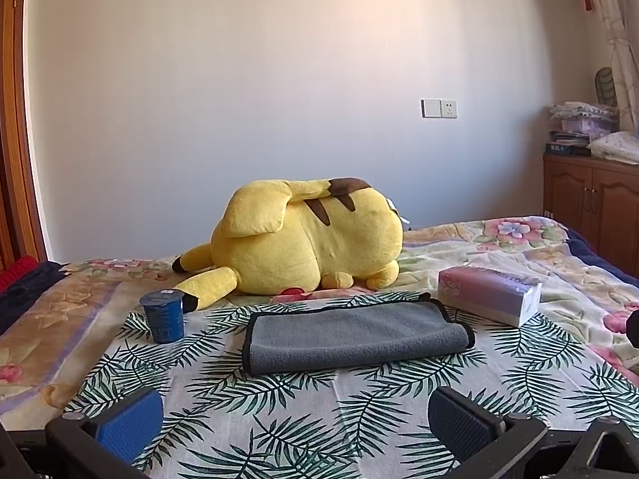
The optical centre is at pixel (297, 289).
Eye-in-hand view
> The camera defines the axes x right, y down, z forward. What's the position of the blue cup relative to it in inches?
-7.5, 0.7, 22.1
